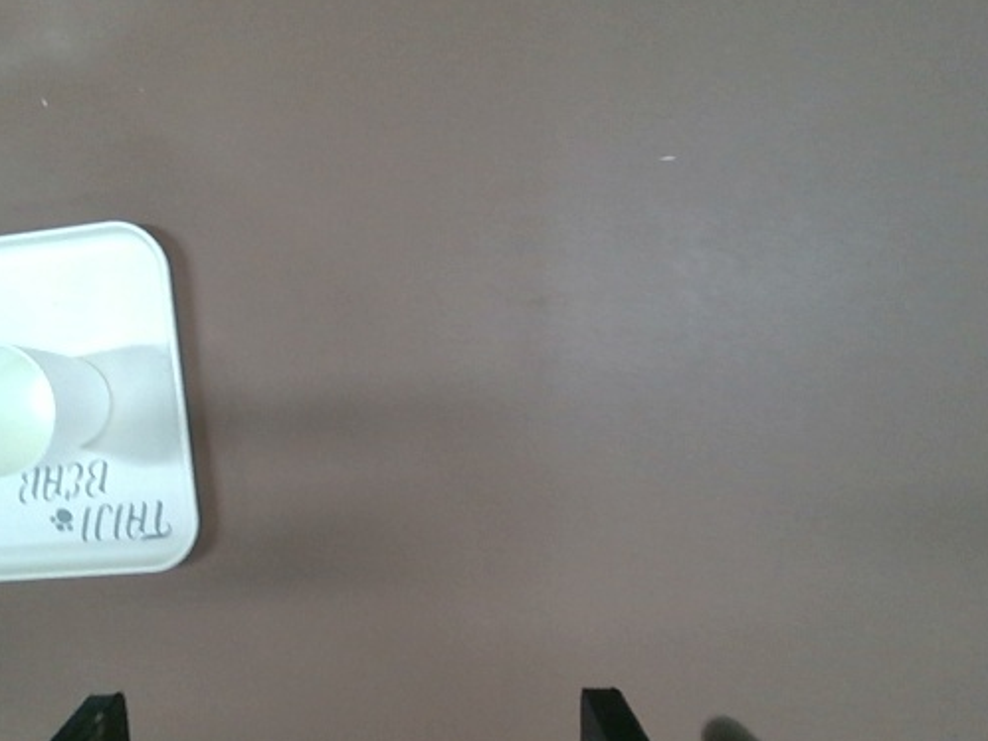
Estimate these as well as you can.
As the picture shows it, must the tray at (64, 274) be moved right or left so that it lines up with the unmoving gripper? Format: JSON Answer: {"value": "right"}
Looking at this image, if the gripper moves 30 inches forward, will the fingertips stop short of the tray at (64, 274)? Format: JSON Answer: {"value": false}
